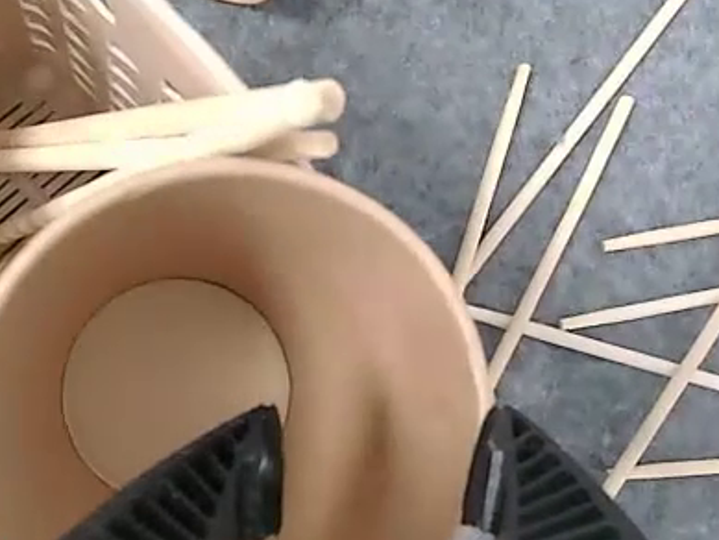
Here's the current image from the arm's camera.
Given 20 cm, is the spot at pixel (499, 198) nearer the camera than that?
No
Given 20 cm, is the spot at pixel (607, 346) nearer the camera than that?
No
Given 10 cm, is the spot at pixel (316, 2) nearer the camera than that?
No
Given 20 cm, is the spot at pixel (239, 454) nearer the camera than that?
Yes
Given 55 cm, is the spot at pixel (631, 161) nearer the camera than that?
Yes
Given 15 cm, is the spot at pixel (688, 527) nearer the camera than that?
No
